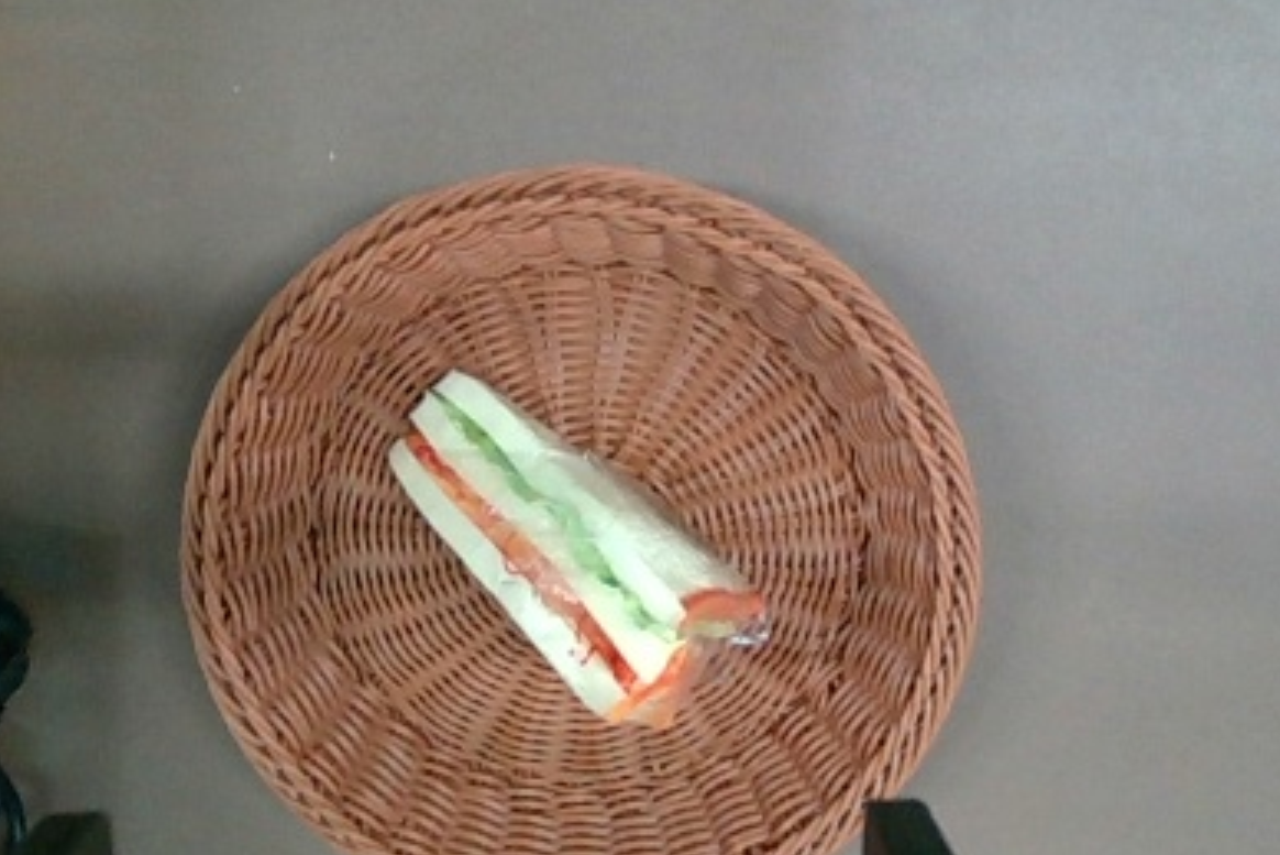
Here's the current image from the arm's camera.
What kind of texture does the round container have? It has a woven wicker texture.
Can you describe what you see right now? I see a wrapped sandwich with green and red fillings lying in a round reddish-brown wicker basket on a grey surface.
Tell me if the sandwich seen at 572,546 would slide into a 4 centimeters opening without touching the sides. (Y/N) N
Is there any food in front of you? Yes, there is.
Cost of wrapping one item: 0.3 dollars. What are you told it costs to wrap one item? It costs 0.3 dollars.
